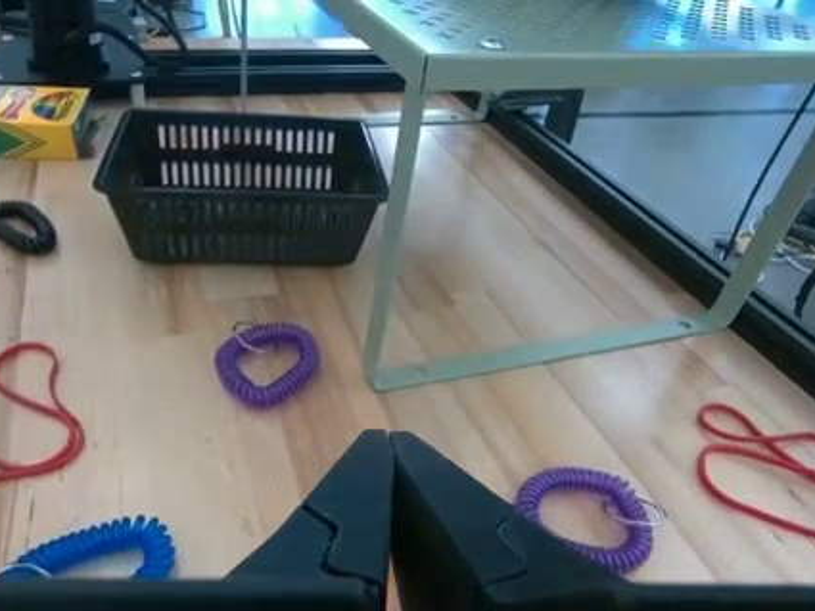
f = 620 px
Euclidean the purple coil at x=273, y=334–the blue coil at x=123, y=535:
5.0 in.
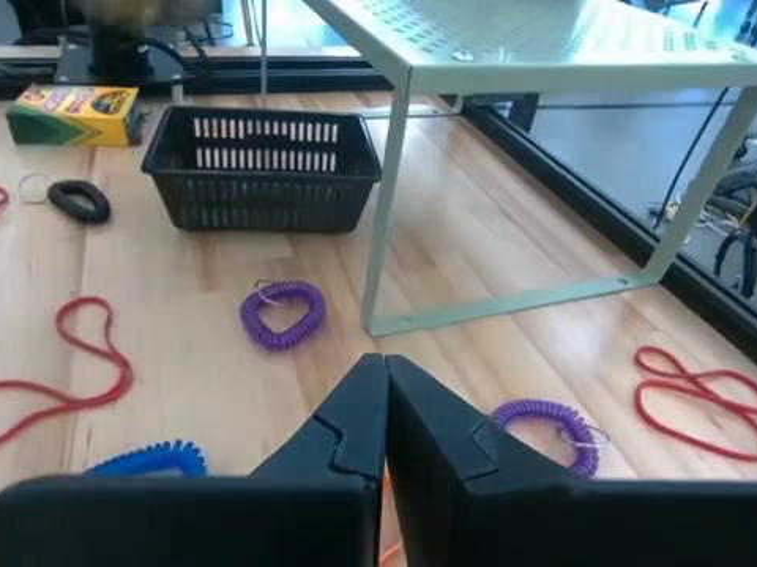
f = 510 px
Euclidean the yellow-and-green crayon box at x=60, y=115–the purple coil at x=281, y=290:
11.0 in.
